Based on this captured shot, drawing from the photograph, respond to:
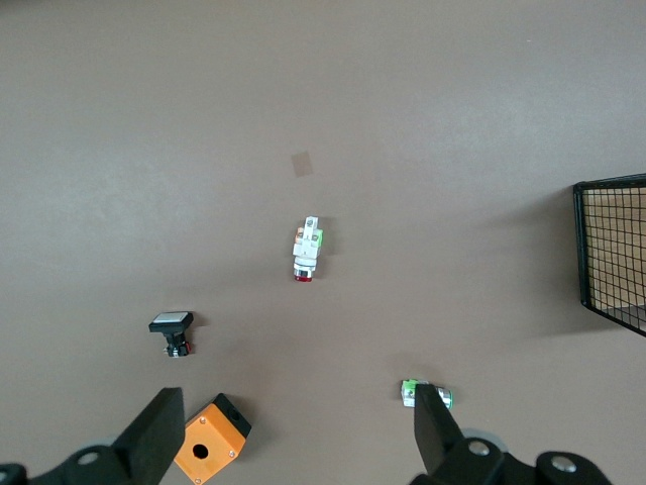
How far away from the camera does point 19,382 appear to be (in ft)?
1.973

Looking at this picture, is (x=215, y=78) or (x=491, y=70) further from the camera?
(x=215, y=78)

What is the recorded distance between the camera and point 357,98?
49.3 centimetres

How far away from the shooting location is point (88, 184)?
545 millimetres

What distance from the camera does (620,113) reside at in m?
0.465

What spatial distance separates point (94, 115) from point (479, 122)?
20.11 inches

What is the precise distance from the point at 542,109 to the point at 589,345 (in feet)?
1.010

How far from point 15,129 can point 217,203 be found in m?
0.308

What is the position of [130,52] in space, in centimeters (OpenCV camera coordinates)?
(-25.9, -25.8, 51.4)

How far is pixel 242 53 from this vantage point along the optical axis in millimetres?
499

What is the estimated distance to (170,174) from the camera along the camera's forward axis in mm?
531

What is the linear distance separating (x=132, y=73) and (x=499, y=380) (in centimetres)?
64.1

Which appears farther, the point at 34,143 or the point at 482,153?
the point at 34,143

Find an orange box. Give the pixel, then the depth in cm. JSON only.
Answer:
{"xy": [212, 440], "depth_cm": 50.9}

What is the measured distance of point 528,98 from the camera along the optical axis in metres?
0.473

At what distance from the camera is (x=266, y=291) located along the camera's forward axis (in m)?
0.541

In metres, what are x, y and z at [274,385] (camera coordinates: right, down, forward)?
(-0.075, 0.198, 0.559)

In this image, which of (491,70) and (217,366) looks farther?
(217,366)
